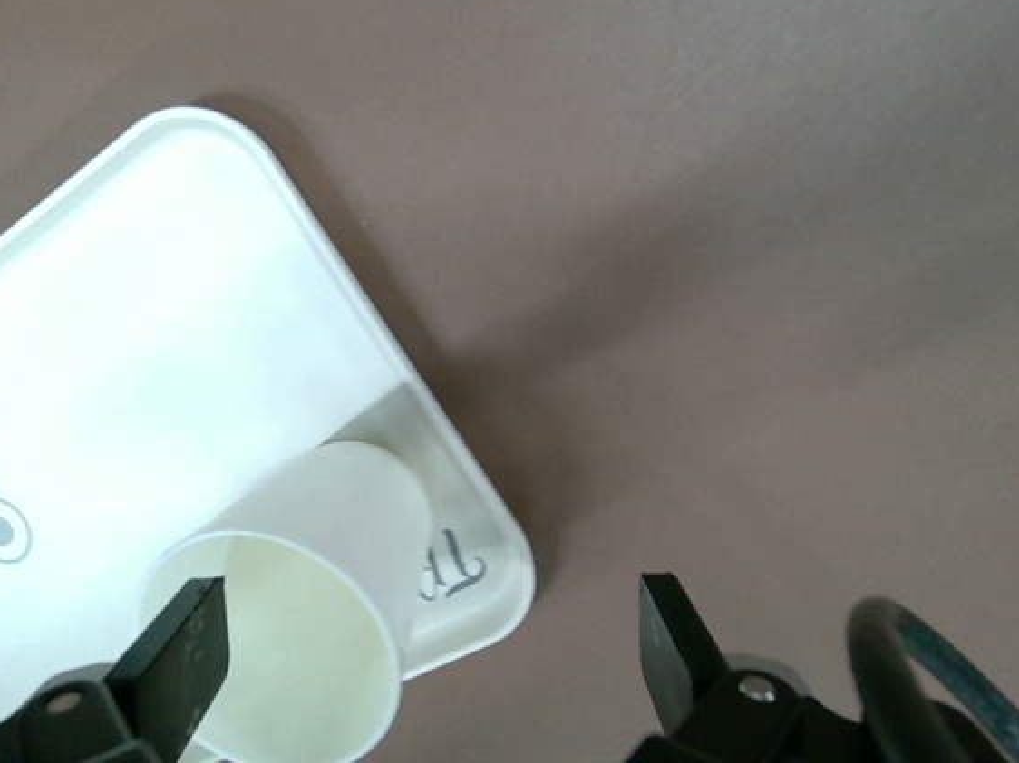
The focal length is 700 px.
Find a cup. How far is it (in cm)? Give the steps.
Pixel: (320, 550)
Edges: (147, 574), (409, 622)
Size in pixels = sqrt((409 - 147)**2 + (622 - 574)**2) = 266 px
Actual size ~ 7.0 cm
Depth = focal length * actual size / size in pixels = 700 * 7.0 / 266 = 18.4 cm
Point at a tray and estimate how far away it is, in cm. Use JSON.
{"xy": [167, 332], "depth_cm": 25.8}
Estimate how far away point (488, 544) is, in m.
0.258
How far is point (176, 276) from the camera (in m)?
0.251
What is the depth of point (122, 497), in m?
0.281
